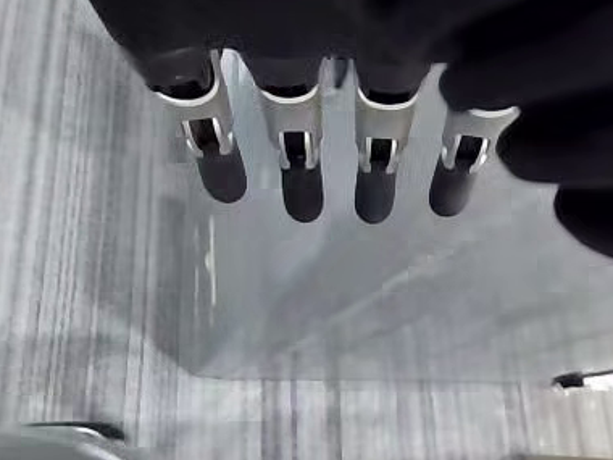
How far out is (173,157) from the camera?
0.659 metres

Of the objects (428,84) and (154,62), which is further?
(428,84)

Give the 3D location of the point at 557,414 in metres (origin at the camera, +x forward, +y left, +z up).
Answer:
(0.662, -0.378, -0.279)

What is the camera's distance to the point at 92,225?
1.991ft

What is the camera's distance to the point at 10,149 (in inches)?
24.40

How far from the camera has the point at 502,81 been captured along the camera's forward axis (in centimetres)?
6.2

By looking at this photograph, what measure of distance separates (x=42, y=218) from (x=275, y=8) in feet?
1.941

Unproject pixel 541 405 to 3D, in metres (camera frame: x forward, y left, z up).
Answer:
(0.661, -0.351, -0.264)

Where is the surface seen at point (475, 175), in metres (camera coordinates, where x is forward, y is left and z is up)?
(0.136, -0.048, 0.016)

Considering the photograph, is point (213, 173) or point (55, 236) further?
point (55, 236)

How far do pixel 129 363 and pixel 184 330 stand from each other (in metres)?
0.065

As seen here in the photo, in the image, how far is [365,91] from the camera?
0.402 ft

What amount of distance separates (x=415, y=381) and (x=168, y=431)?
1.007ft

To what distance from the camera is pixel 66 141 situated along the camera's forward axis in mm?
636

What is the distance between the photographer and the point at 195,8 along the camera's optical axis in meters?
0.081

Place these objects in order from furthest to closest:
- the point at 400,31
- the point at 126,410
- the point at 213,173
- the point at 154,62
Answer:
1. the point at 126,410
2. the point at 213,173
3. the point at 154,62
4. the point at 400,31

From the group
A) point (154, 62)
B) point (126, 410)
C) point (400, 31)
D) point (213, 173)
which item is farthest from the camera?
point (126, 410)

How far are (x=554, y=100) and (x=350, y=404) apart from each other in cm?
58.9

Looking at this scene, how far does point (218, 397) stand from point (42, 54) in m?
0.461

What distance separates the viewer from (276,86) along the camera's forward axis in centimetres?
12.3

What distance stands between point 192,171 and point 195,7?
590 millimetres

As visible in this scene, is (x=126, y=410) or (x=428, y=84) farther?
(x=126, y=410)

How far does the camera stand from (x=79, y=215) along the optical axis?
23.93 inches
